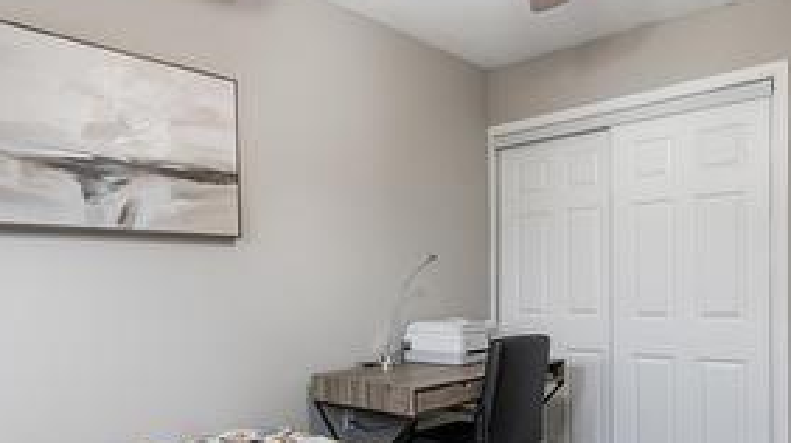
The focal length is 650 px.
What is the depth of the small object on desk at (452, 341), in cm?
312.1
